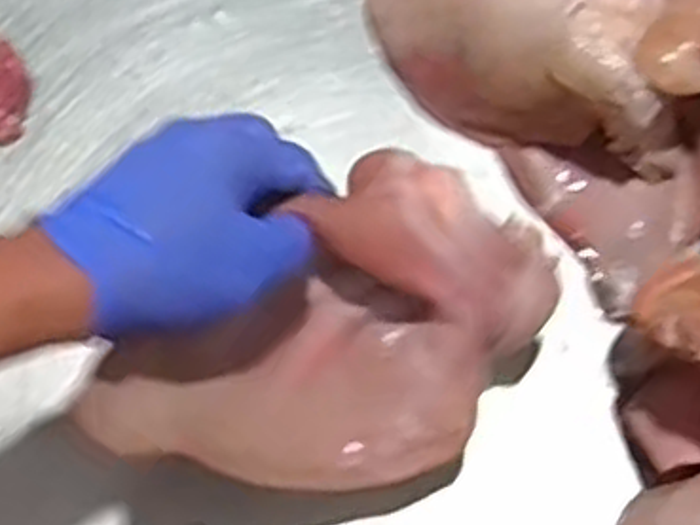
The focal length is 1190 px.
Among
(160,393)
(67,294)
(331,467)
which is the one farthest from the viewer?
(331,467)

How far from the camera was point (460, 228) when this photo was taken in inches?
20.86

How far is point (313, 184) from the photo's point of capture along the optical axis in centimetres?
51.3

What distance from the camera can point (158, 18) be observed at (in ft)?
2.238

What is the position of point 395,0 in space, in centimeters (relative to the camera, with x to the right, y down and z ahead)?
(2.5, -14.2, 64.8)

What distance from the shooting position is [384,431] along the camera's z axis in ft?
1.795

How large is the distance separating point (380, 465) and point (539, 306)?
10.5cm

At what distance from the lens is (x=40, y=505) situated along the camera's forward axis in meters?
0.591

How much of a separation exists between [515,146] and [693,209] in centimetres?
9.9

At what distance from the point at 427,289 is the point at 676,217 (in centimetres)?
16.6

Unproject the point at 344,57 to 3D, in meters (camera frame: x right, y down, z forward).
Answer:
(-0.003, -0.116, 0.673)

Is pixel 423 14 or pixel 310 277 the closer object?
pixel 310 277

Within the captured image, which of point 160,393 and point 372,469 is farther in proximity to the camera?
point 372,469

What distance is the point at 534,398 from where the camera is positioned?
0.606 metres

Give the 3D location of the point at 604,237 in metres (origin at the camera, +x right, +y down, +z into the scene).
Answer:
(0.134, -0.013, 0.627)

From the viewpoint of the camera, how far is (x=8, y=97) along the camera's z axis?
653 millimetres

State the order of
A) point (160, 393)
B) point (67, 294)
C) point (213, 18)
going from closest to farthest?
point (67, 294), point (160, 393), point (213, 18)

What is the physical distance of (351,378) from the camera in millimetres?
548

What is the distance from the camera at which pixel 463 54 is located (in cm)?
62.0

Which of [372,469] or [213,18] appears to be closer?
[372,469]

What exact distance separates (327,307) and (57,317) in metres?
0.155

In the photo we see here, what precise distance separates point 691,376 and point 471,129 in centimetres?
18.2

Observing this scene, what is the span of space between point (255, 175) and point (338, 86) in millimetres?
205
